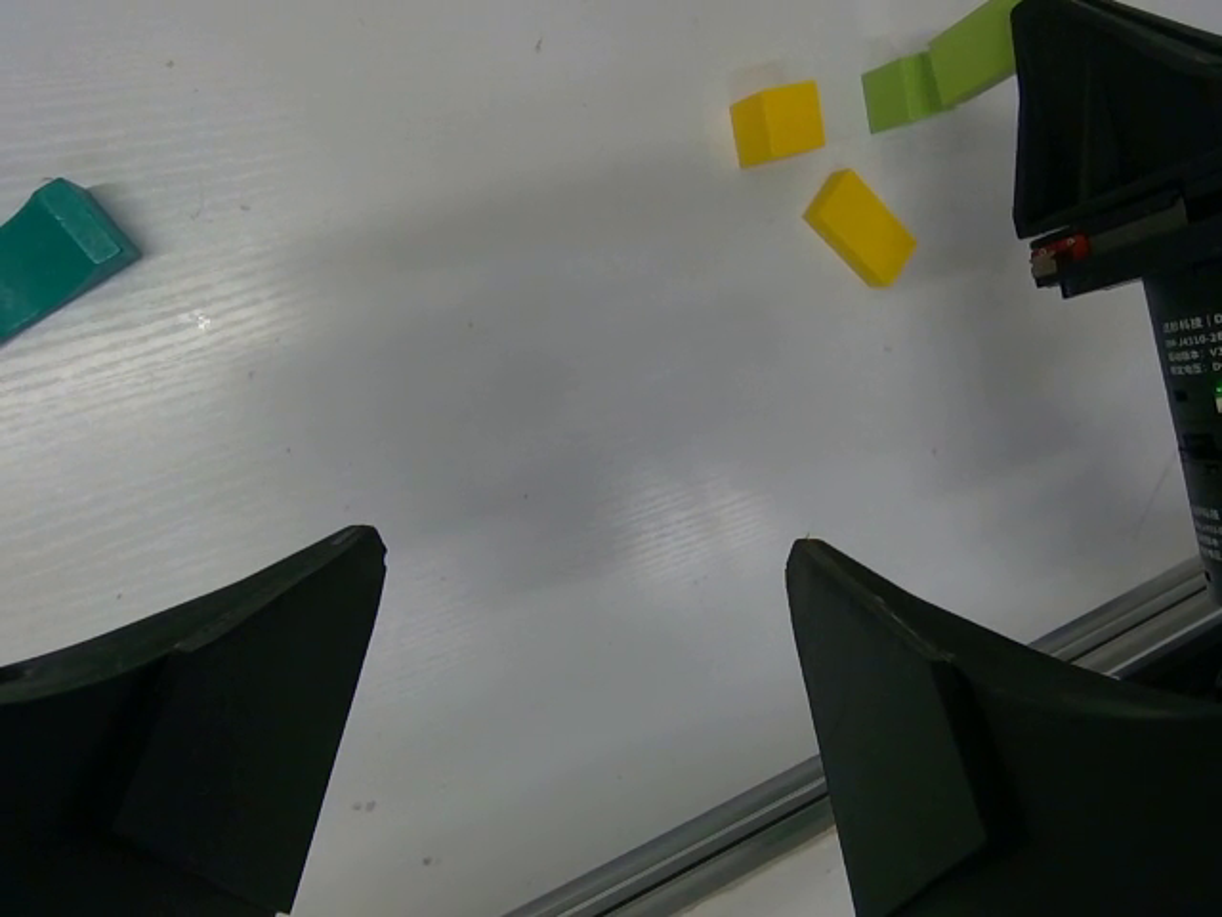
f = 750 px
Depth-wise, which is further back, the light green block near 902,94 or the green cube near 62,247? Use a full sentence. Seen from the camera, of the light green block near 902,94 and the green cube near 62,247 the further one is the light green block.
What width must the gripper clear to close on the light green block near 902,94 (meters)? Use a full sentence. The real-world width of the light green block near 902,94 is close to 0.030 m.
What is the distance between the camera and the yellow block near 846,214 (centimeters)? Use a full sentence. The distance between the lens and the yellow block near 846,214 is 32.2 cm.
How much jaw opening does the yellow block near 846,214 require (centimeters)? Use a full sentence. The physical width of the yellow block near 846,214 comes out to 2.8 cm.
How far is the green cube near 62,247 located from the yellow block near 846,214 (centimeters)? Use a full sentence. Taking depth into account, the green cube near 62,247 and the yellow block near 846,214 are 28.6 cm apart.
